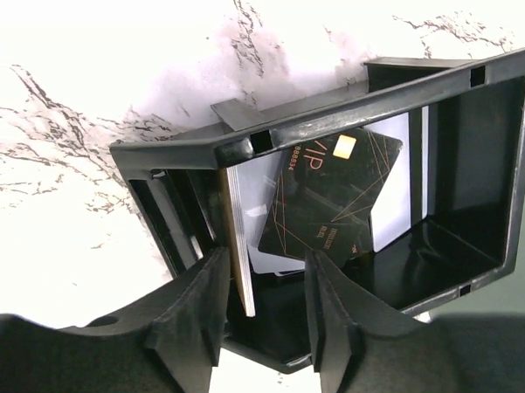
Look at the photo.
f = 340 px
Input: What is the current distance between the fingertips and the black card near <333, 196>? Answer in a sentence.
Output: The gap between the jaw tips and the black card near <333, 196> is about 6 centimetres.
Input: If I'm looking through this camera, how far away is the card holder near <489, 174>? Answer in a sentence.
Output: The picture puts the card holder near <489, 174> at a depth of 18 centimetres.
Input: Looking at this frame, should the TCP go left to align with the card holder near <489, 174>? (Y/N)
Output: N
